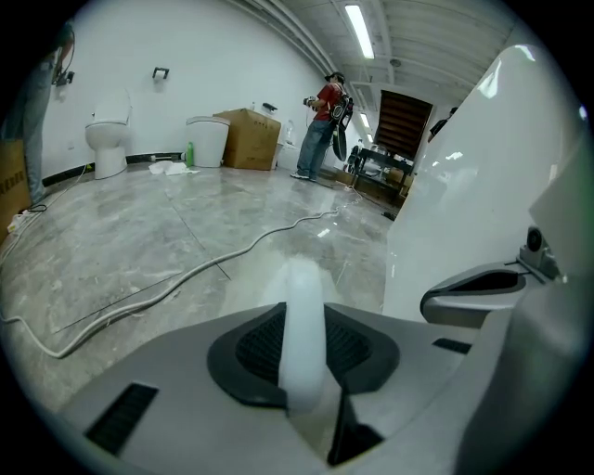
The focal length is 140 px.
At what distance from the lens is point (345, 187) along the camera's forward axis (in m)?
2.39

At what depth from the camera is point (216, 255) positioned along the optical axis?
285mm

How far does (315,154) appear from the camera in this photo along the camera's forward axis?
5.235 feet

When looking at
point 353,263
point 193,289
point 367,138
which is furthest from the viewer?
point 367,138

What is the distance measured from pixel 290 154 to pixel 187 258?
271.5cm

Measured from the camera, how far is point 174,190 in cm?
52.1

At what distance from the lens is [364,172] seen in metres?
3.29

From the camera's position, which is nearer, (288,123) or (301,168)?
(301,168)

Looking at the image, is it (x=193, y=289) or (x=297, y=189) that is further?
(x=297, y=189)

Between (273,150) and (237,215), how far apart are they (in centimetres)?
152.3

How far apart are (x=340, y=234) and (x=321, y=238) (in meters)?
0.12

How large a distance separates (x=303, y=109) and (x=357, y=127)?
3.83 metres

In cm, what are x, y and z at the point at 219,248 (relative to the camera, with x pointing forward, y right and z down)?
(30.8, -18.5, 2.8)

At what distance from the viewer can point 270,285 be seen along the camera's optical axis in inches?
10.35

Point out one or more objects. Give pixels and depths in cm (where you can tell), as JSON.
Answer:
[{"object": "toilet", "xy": [108, 143]}, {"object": "cardboard box", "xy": [247, 139], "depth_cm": 125.7}]

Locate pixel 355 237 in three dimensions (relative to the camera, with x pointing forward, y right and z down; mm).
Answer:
(577, 248, 3)

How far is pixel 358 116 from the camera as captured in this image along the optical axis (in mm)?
3885

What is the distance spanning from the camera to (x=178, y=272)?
0.712 ft
